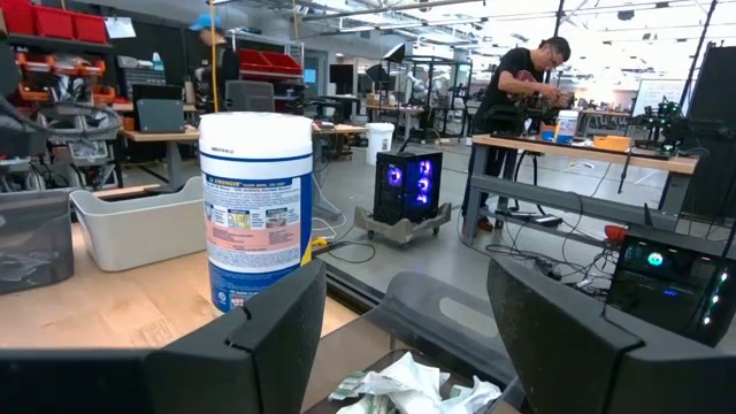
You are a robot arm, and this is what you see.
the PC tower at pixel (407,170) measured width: 0.46 metres
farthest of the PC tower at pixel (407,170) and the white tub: the PC tower
